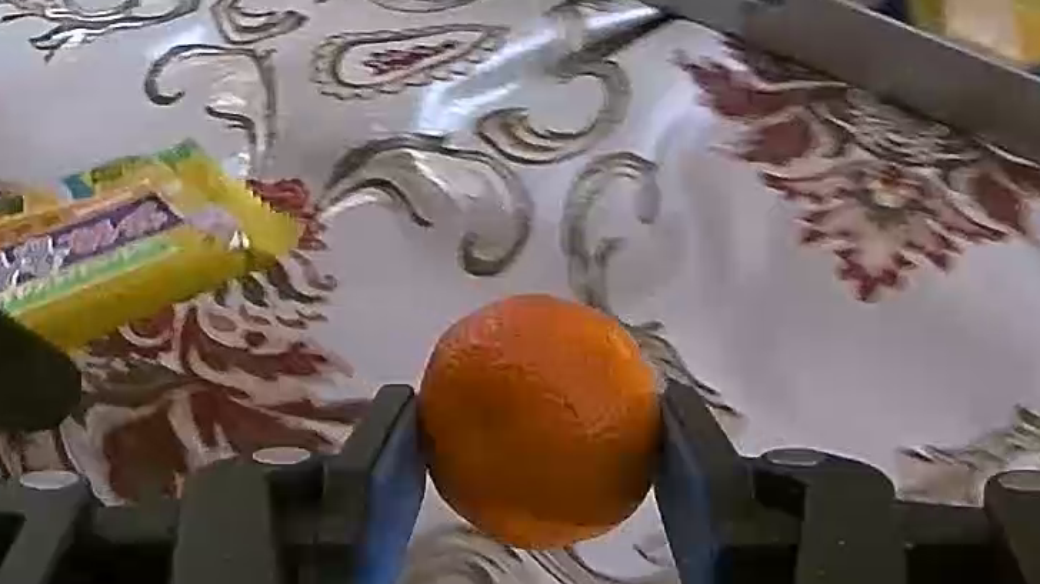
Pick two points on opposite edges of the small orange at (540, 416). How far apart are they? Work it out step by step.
True span ≈ 3.4 cm
Endpoints: (540, 294), (540, 550)
Span in the image = 550 - 294 = 256 px
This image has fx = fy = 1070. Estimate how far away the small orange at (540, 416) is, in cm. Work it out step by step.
Depth = focal length × true span / span in the image = 1070 × 3.4 / 256 = 14.2 cm
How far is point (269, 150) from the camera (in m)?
0.36
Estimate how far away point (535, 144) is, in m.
0.36
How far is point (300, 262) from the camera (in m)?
0.34
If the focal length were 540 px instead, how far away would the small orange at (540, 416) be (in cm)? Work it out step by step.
Depth = focal length × true span / span in the image = 540 × 3.4 / 256 = 7.2 cm
